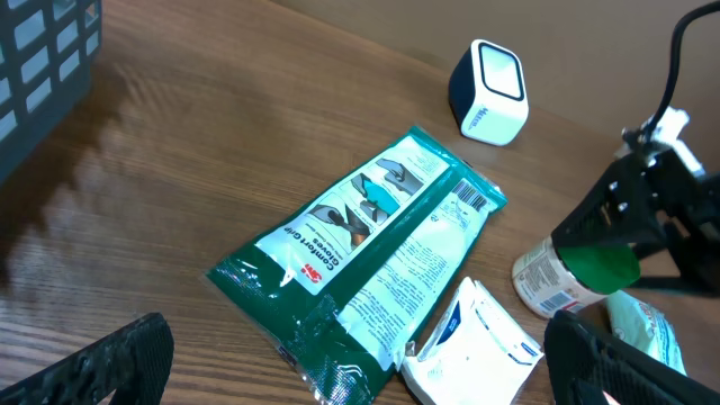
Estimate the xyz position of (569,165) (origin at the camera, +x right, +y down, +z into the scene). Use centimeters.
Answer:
(33.2, -6.0, 57.6)

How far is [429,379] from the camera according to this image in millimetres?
237

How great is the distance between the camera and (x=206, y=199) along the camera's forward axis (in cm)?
28.9

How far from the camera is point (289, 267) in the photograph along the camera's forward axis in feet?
0.87

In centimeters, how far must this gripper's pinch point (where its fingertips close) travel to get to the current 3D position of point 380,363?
17.1

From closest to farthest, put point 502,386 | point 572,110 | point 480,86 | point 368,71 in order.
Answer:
point 502,386, point 480,86, point 368,71, point 572,110

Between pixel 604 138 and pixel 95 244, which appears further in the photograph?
pixel 604 138

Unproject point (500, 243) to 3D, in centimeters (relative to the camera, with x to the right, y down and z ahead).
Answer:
(15.0, 4.3, 39.2)

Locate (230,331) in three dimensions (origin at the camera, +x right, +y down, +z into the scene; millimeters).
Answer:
(-84, 82, 234)

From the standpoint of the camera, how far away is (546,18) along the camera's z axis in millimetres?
556

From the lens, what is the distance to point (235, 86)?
1.277 feet

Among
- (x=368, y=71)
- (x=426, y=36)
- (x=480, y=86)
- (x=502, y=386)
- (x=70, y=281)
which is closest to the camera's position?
(x=70, y=281)

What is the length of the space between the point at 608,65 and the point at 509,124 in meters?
0.28

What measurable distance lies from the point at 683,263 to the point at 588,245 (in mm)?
77

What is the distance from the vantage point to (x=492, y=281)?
1.152ft

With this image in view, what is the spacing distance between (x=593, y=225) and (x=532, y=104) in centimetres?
45.6

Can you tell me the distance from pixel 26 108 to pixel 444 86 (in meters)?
0.51

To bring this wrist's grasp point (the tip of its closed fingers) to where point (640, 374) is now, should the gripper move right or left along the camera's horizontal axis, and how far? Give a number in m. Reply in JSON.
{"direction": "right", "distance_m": 0.052}

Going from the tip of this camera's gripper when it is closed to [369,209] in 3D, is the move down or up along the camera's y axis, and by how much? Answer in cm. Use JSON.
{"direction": "up", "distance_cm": 2.8}

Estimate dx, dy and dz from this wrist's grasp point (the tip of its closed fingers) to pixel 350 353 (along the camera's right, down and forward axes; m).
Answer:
(-0.006, 0.068, 0.151)

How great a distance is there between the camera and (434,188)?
1.251 feet

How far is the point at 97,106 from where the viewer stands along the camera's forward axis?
30.5 centimetres

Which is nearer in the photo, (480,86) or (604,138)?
(480,86)

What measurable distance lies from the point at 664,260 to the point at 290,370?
514 mm

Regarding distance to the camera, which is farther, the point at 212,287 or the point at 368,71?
the point at 368,71

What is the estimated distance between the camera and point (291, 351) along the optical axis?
23.6cm

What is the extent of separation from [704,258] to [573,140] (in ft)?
1.41
